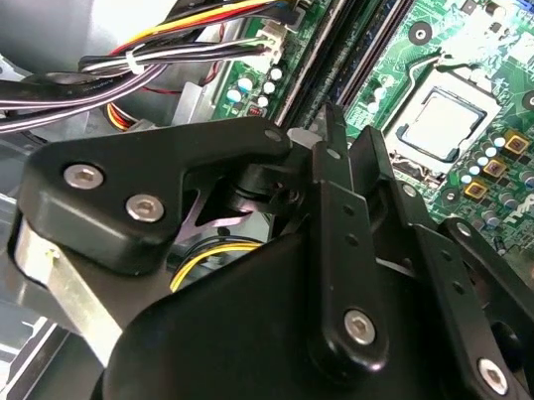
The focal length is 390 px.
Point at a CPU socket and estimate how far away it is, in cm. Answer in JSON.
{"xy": [449, 111], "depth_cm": 21.7}
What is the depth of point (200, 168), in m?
0.088
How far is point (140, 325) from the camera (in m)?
0.056
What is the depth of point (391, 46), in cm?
20.6
